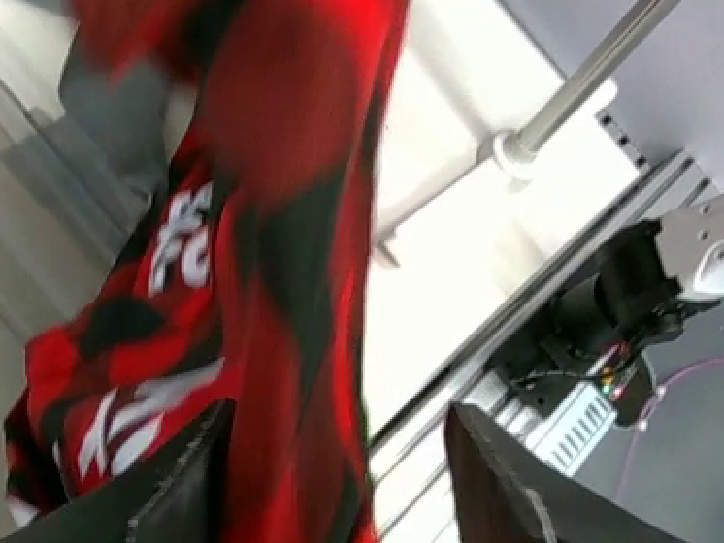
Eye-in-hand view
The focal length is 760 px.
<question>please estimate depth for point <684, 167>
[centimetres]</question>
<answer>Looks like 85.4 centimetres.</answer>
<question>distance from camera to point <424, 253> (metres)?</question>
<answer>Its depth is about 0.641 metres.</answer>
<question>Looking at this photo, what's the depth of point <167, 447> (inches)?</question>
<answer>Somewhere near 4.5 inches.</answer>
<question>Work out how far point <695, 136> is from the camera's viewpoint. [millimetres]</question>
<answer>Somewhere near 853 millimetres.</answer>
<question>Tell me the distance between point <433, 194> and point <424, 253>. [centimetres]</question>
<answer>My estimate is 6.6 centimetres.</answer>
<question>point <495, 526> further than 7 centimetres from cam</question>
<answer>Yep</answer>
